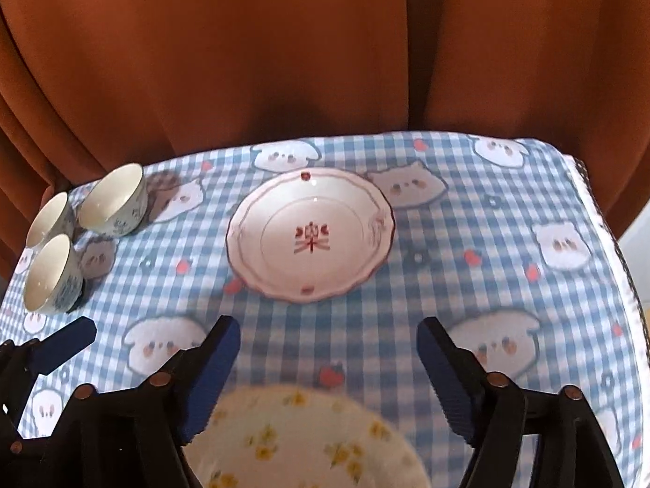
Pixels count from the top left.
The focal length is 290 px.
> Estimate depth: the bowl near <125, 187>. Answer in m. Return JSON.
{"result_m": 0.365}
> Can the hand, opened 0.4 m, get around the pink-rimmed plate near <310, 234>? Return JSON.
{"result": true}
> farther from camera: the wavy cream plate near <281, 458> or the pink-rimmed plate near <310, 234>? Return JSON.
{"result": "pink-rimmed plate"}
